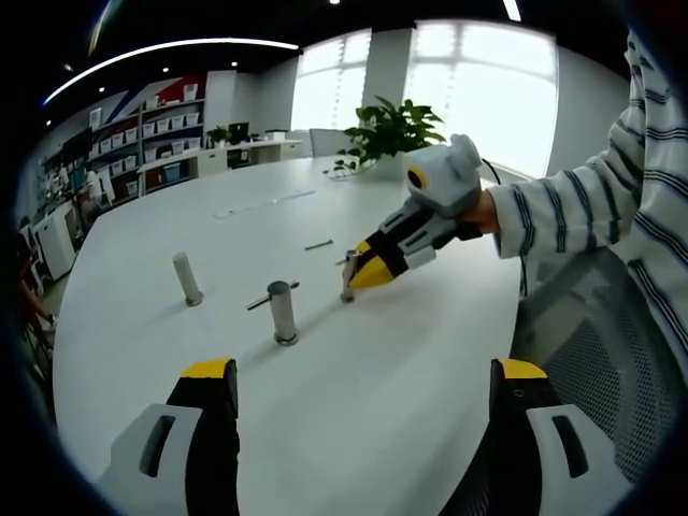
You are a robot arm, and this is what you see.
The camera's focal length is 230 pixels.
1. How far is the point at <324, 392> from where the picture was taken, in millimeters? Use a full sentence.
Seen from the camera, the point at <324, 392> lies at a depth of 173 millimeters.
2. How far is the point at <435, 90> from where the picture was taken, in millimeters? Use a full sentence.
Seen from the camera, the point at <435, 90> lies at a depth of 1995 millimeters.
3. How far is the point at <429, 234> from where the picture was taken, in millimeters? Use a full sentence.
Seen from the camera, the point at <429, 234> lies at a depth of 230 millimeters.
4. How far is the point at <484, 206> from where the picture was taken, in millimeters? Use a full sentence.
Seen from the camera, the point at <484, 206> lies at a depth of 226 millimeters.
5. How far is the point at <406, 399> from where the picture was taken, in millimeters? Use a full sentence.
Seen from the camera, the point at <406, 399> lies at a depth of 174 millimeters.
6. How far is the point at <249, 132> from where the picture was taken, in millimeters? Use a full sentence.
Seen from the camera, the point at <249, 132> lies at a depth of 4686 millimeters.
